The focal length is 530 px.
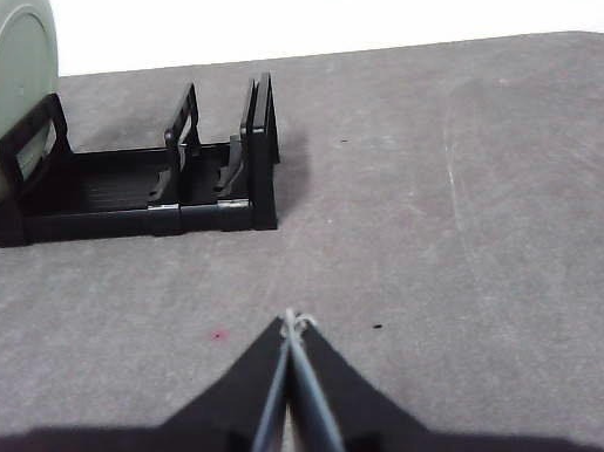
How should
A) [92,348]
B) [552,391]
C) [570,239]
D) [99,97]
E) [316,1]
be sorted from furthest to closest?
1. [316,1]
2. [99,97]
3. [570,239]
4. [92,348]
5. [552,391]

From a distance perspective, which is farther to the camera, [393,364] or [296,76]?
[296,76]

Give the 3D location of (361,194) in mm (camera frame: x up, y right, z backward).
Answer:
(24, 47, -413)

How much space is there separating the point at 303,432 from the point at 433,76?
1.894 ft

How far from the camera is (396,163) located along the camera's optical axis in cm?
45.1

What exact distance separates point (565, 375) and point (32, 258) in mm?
341

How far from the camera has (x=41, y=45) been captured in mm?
403

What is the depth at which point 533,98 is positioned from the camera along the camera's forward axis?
0.542 meters

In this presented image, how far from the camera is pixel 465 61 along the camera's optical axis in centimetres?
65.4

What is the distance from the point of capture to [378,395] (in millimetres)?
91

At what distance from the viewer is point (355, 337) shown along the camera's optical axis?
288 mm

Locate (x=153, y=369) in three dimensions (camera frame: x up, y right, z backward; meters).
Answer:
(-0.076, -0.078, -0.278)

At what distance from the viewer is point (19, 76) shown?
1.219 feet

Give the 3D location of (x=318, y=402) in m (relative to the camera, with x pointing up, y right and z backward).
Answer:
(-0.030, 0.003, -0.089)

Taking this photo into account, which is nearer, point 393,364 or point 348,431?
point 348,431

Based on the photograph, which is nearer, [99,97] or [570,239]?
[570,239]

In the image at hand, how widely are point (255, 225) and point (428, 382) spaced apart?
0.173 meters

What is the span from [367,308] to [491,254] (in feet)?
0.308

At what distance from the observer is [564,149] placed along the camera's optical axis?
0.447 meters

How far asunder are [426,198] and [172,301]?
201 mm

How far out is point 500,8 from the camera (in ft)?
2.312

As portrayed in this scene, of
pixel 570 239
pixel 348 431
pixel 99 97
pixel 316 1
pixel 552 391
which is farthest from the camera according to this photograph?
pixel 316 1

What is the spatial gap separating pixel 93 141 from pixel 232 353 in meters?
0.348
